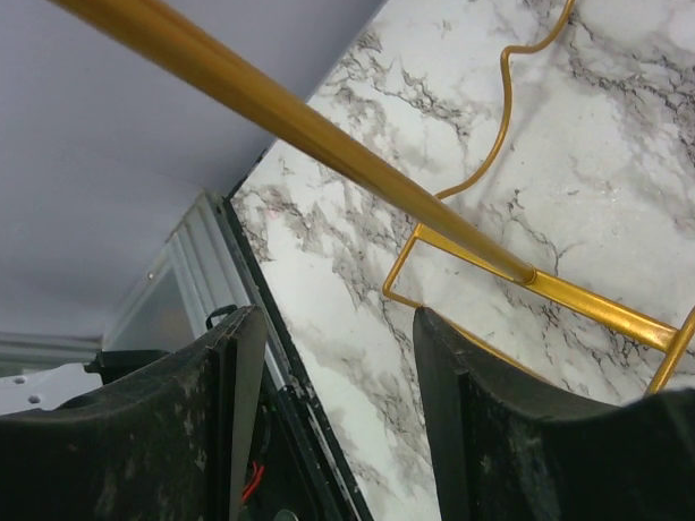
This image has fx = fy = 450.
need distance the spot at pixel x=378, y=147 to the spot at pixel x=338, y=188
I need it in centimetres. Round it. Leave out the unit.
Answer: 5
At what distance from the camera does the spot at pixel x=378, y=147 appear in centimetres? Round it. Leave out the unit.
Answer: 39
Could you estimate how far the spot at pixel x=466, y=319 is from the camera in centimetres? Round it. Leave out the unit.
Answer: 30
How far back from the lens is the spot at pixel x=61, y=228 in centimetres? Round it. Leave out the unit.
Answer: 50
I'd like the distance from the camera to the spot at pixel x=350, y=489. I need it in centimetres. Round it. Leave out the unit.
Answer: 33
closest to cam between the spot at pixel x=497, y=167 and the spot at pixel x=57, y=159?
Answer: spot at pixel x=497, y=167
